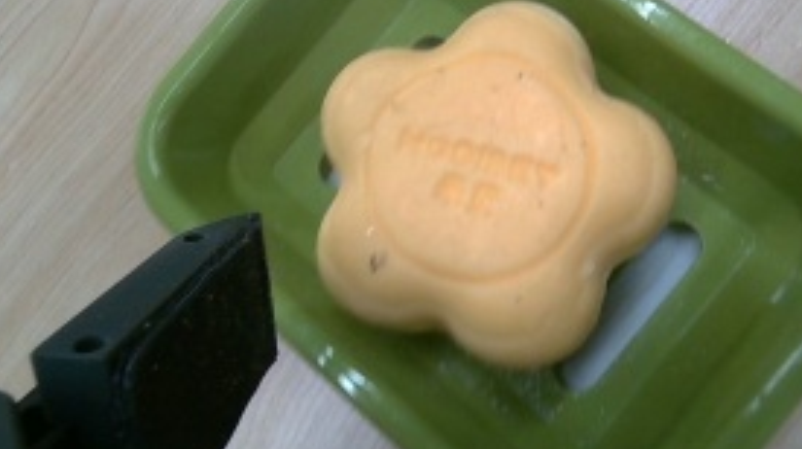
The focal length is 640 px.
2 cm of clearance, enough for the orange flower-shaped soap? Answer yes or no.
No.
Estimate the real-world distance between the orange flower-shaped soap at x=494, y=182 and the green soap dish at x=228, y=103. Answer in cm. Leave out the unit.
6.6
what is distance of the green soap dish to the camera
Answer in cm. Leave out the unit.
13.3
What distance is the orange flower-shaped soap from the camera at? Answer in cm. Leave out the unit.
10.1
